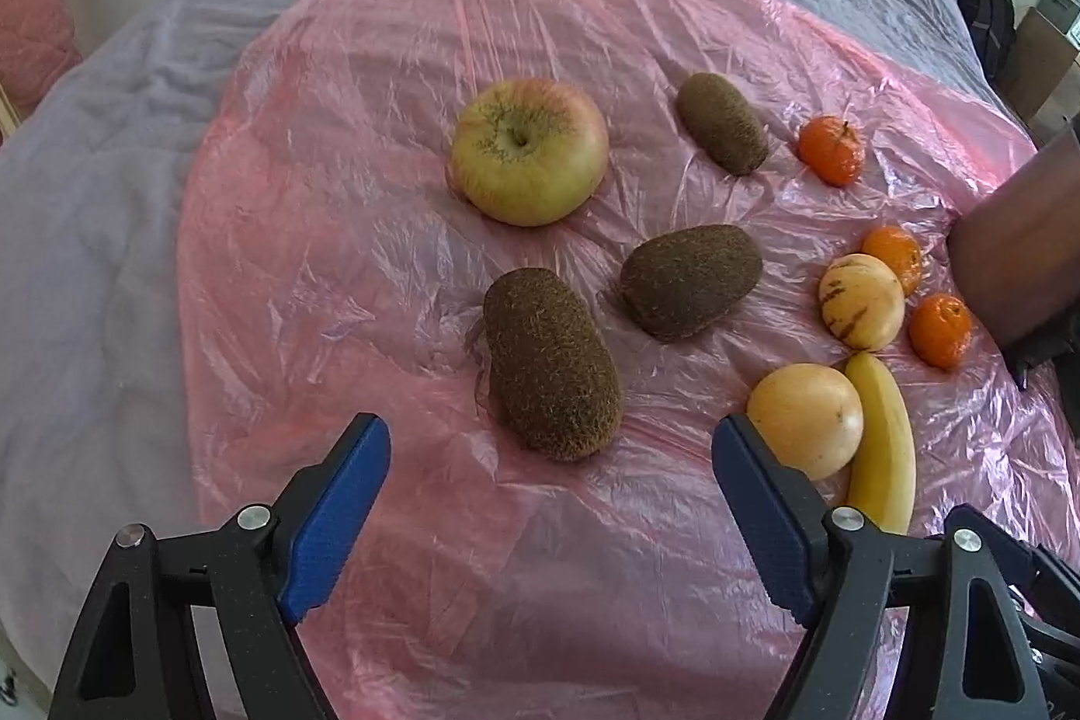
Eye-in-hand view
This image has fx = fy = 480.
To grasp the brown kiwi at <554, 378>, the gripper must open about 4.0 centimeters.
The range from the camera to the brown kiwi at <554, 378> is 14.7 centimeters.
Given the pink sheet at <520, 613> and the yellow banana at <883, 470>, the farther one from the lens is the yellow banana.
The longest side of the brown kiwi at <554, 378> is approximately 6.9 centimeters.
